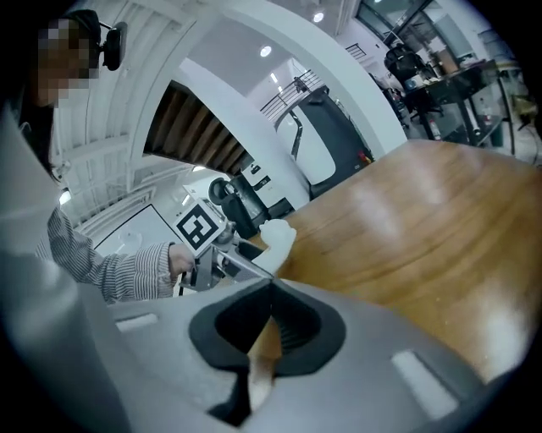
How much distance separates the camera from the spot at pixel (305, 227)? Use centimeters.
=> 39.3 centimeters
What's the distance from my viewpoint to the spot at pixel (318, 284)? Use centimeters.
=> 19.9 centimeters
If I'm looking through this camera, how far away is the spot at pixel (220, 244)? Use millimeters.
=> 187 millimeters
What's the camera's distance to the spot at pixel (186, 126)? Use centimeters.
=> 163.2 centimeters
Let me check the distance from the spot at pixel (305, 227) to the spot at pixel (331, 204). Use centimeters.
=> 11.4 centimeters
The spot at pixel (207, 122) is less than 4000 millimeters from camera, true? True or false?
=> True
